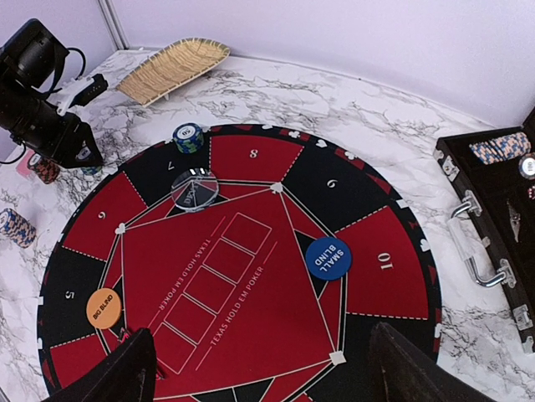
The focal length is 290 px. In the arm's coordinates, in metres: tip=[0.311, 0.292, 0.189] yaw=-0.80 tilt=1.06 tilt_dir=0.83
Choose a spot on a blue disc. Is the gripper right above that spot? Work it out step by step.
Blue disc: pixel (328, 257)
Where the gripper would land: (281, 362)
Error right in the image: about 0.052 m
Error up in the image: about 0.104 m
Image right, in the arm's axes = (cos(yaw), sin(yaw)) = (cos(-0.80), sin(-0.80)) = (0.697, -0.717)
Image up, in the arm's axes = (-sin(yaw), cos(yaw)) = (0.717, 0.697)
Move = error right * image right + error up * image up = 0.052 * (0.697, -0.717) + 0.104 * (0.717, 0.697) = (0.111, 0.035) m
Target = tip + move = (0.311, 0.292) + (0.111, 0.035) = (0.422, 0.327) m
Distance to move = sqrt(0.111^2 + 0.035^2) = 0.116 m
Lined up (within 0.02 m)? 0.116 >= 0.02, so no
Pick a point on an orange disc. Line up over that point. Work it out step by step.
Orange disc: pixel (103, 309)
Where the gripper would land: (281, 362)
Error right in the image: about -0.196 m
Error up in the image: about 0.045 m
Image right, in the arm's axes = (cos(yaw), sin(yaw)) = (cos(-0.80), sin(-0.80)) = (0.697, -0.717)
Image up, in the arm's axes = (-sin(yaw), cos(yaw)) = (0.717, 0.697)
Move = error right * image right + error up * image up = -0.196 * (0.697, -0.717) + 0.045 * (0.717, 0.697) = (-0.104, 0.172) m
Target = tip + move = (0.311, 0.292) + (-0.104, 0.172) = (0.207, 0.464) m
Distance to move = sqrt((-0.104)^2 + 0.172^2) = 0.201 m
Already lined up (within 0.02 m)? 0.201 >= 0.02, so no
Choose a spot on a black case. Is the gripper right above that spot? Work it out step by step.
Black case: pixel (495, 184)
Where the gripper would land: (281, 362)
Error right in the image: about 0.295 m
Error up in the image: about 0.168 m
Image right, in the arm's axes = (cos(yaw), sin(yaw)) = (cos(-0.80), sin(-0.80)) = (0.697, -0.717)
Image up, in the arm's axes = (-sin(yaw), cos(yaw)) = (0.717, 0.697)
Move = error right * image right + error up * image up = 0.295 * (0.697, -0.717) + 0.168 * (0.717, 0.697) = (0.326, -0.094) m
Target = tip + move = (0.311, 0.292) + (0.326, -0.094) = (0.637, 0.198) m
Distance to move = sqrt(0.326^2 + (-0.094)^2) = 0.339 m
Lined up (within 0.02 m)? 0.339 >= 0.02, so no
